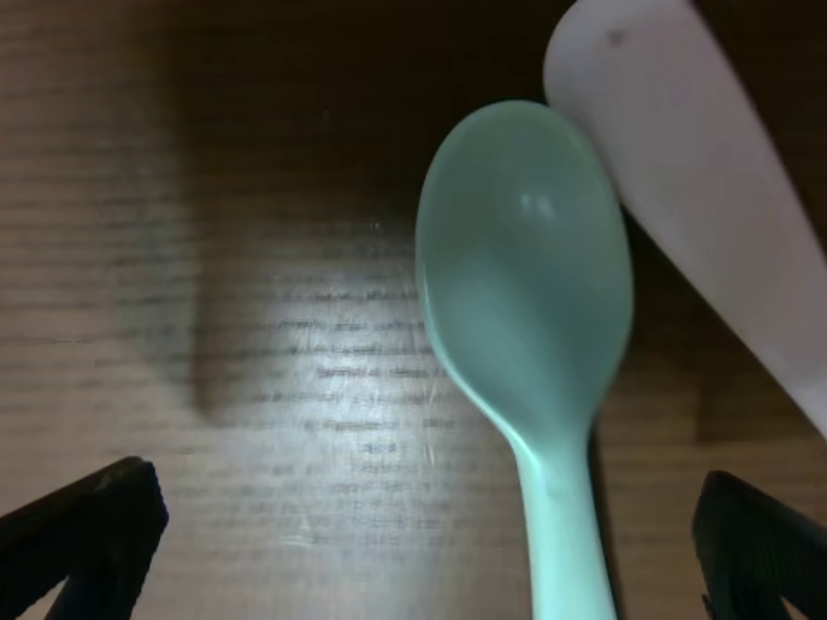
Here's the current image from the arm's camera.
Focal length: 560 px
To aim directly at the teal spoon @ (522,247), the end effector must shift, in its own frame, up.
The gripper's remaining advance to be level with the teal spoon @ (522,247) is 1 cm.
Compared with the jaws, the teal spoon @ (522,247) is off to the right.
